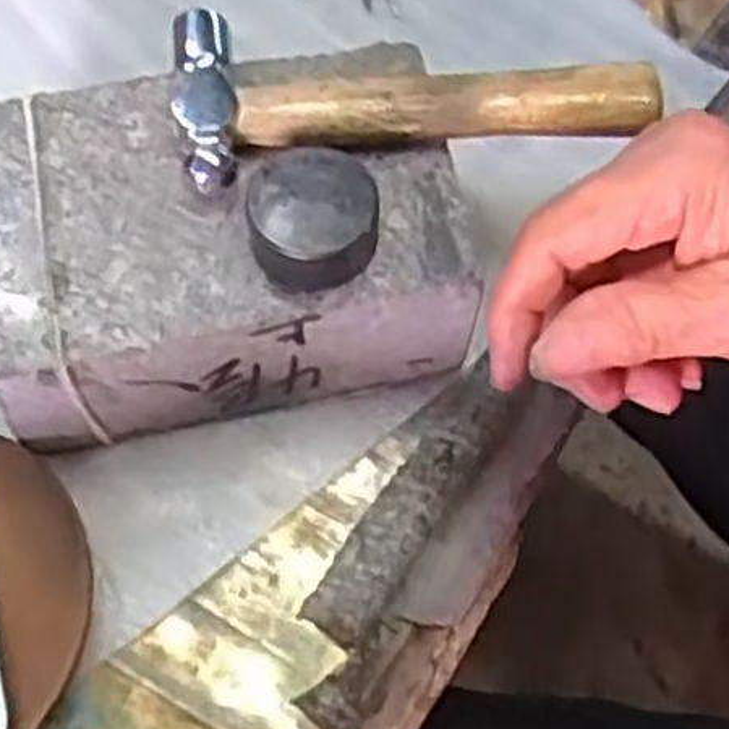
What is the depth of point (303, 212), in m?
0.319
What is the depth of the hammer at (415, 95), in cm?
36.0
